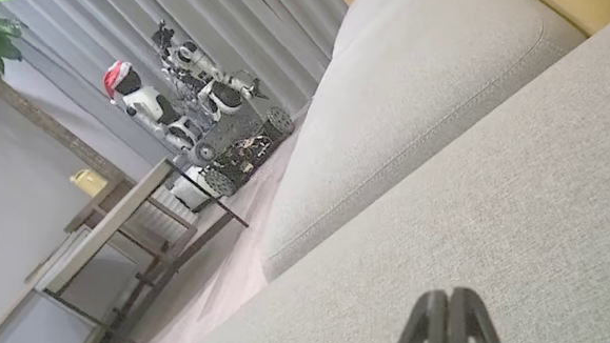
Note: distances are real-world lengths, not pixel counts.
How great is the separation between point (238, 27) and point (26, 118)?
145.0 cm

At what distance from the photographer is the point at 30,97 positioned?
398.2cm

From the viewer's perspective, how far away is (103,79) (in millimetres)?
4080

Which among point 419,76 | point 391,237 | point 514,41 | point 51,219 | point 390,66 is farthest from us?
point 51,219

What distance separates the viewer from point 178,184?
4021 millimetres

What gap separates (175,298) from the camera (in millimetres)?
2678

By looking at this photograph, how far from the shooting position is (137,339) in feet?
8.822

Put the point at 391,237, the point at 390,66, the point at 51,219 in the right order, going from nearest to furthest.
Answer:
the point at 391,237
the point at 390,66
the point at 51,219

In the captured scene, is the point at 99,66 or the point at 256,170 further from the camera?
the point at 99,66

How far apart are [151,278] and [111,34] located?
1.854 meters

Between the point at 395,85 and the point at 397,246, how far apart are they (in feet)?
1.545

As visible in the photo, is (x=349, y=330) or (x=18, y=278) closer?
(x=349, y=330)

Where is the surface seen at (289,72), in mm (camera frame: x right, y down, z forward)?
(-90, -711, 4125)

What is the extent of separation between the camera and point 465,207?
0.330 m

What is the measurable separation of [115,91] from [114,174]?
670mm

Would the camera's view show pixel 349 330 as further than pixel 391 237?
No

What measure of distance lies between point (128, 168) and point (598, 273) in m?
4.259

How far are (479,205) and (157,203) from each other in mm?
3425

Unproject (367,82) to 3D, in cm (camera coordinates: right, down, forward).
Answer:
(11.0, -15.4, 94.4)

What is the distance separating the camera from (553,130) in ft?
1.041

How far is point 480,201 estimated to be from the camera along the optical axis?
32.0cm

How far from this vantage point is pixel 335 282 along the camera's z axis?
41.1 centimetres

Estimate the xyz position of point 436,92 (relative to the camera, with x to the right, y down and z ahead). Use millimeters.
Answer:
(171, -106, 688)
